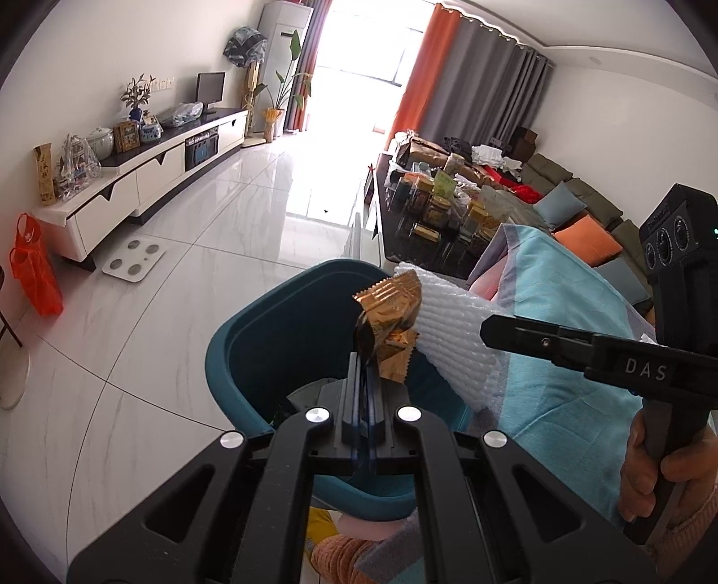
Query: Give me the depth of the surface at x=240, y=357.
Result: It's roughly 19.0 centimetres from the lens.
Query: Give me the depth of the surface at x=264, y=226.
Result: It's roughly 134.9 centimetres from the lens.
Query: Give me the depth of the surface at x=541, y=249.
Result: It's roughly 32.0 centimetres from the lens.
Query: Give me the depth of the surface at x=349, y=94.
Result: It's roughly 277.1 centimetres from the lens.
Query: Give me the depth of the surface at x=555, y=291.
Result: It's roughly 24.3 centimetres from the lens.
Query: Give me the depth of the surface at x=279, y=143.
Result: It's roughly 242.8 centimetres from the lens.
